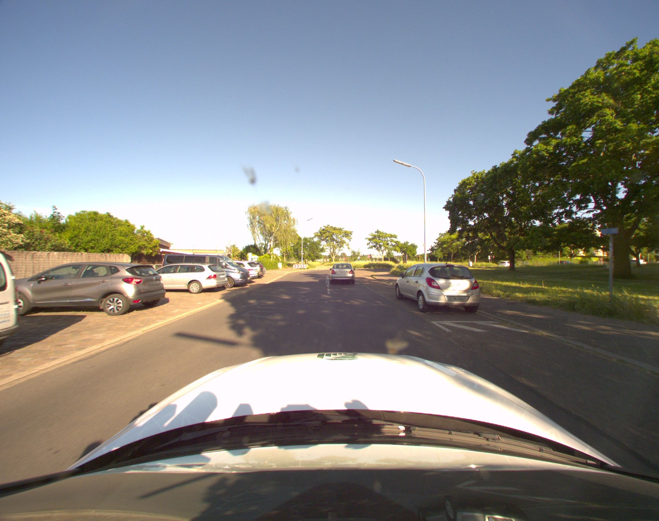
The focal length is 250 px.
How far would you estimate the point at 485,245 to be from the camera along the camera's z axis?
3003 centimetres

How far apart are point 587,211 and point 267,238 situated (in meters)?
43.7

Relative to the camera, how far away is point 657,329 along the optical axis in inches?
203

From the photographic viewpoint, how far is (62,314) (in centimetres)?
722

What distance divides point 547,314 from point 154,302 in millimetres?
12432

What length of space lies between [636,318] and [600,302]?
958mm

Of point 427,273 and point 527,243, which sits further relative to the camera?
point 527,243

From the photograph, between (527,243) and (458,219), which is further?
(458,219)

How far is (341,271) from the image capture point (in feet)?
51.8

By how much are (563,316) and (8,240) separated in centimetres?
1908

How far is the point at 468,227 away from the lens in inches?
1449

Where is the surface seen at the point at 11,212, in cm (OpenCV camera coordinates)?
(-1334, -191, 1019)

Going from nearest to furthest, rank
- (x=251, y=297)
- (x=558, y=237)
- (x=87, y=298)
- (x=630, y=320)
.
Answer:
1. (x=630, y=320)
2. (x=87, y=298)
3. (x=251, y=297)
4. (x=558, y=237)

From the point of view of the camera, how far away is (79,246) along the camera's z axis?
43.0ft

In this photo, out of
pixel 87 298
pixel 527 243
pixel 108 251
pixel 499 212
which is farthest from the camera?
pixel 499 212

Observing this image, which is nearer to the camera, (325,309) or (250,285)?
(325,309)

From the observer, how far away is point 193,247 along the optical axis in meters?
33.9

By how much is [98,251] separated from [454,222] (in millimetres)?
33521

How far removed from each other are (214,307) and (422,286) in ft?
22.7

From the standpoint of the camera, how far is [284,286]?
15.5m

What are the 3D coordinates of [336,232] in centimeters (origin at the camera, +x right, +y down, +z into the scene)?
(66, -751, 7013)

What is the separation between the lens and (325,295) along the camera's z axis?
1094 centimetres

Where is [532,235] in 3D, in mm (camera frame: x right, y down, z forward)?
(14811, -1744, 18392)
